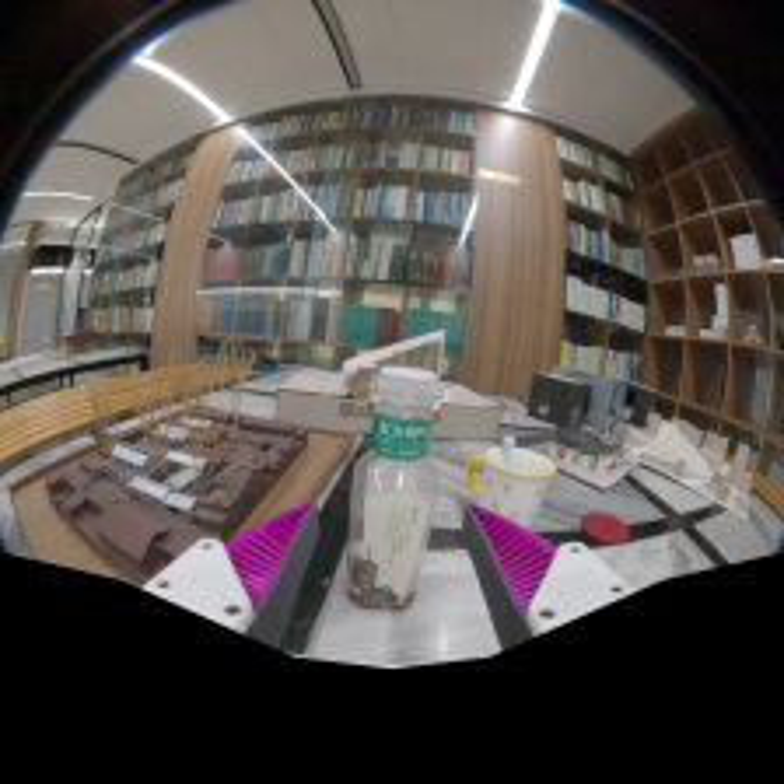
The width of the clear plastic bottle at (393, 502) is 5.5 centimeters.
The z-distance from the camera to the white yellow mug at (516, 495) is 33.3 centimeters.
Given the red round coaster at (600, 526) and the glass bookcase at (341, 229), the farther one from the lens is the glass bookcase.
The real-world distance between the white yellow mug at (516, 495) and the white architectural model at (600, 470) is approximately 33.1 centimeters.
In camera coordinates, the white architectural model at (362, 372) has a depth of 68.0 centimeters.
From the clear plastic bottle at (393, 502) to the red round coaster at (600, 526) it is 36.0 centimeters.
